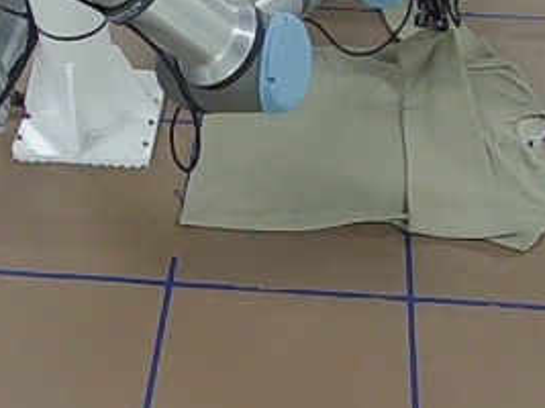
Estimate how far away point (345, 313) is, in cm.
121.9
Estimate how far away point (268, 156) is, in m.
1.413
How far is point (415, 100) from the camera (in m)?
1.494
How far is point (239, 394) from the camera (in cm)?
113.2
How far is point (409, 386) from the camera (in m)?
1.141
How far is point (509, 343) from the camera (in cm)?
118.8
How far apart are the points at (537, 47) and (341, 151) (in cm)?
55.5
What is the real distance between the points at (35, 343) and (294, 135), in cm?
63.1
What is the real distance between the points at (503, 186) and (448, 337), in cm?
35.5
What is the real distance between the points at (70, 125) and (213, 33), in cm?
68.4
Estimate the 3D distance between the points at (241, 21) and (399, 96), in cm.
72.8
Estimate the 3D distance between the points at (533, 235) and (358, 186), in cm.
31.9
